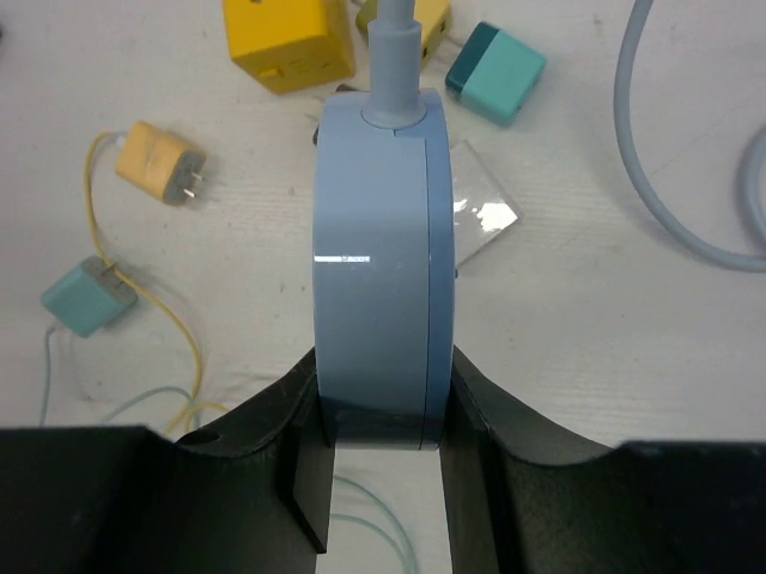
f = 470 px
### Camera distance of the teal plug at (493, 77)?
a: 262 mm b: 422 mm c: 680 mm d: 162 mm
a

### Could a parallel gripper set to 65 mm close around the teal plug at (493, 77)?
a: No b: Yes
b

